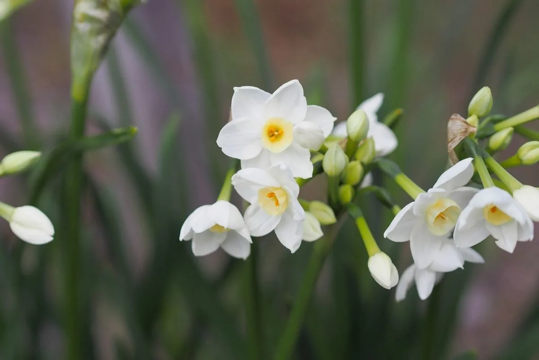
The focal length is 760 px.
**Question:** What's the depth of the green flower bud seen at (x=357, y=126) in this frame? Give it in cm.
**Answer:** about 25.0 cm

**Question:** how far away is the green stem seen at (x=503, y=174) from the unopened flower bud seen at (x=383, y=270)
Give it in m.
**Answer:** about 0.048 m

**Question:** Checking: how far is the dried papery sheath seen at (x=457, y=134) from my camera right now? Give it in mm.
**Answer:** about 240 mm

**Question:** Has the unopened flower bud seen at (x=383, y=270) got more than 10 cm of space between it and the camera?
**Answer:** yes

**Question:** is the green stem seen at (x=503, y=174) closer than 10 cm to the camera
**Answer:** no

